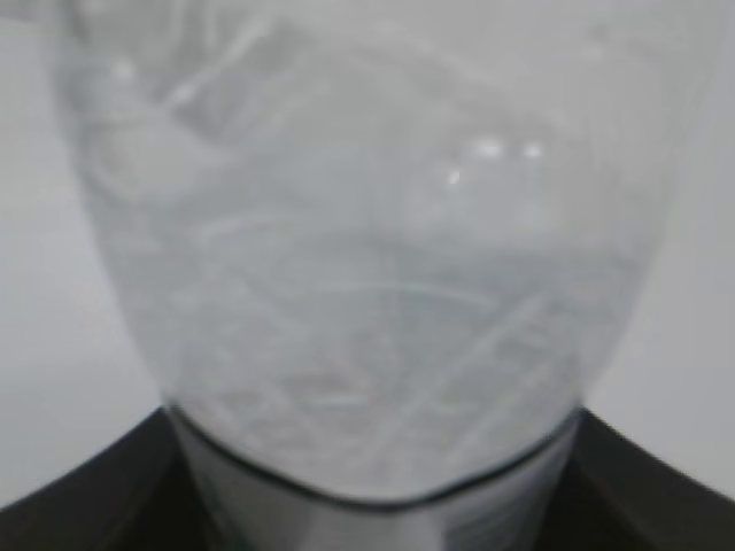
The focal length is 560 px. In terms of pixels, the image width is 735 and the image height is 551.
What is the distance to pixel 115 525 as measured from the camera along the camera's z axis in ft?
0.204

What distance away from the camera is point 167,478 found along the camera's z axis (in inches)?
2.89

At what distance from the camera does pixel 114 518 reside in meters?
0.064

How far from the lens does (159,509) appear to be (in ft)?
0.225

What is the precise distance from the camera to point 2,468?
0.312 meters

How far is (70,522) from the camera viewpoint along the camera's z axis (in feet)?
0.206

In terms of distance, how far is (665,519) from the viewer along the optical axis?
0.063 m

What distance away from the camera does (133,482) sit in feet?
0.237

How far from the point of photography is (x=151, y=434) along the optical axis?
0.084m

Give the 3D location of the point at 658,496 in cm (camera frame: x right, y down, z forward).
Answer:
(3.5, 2.9, 6.9)
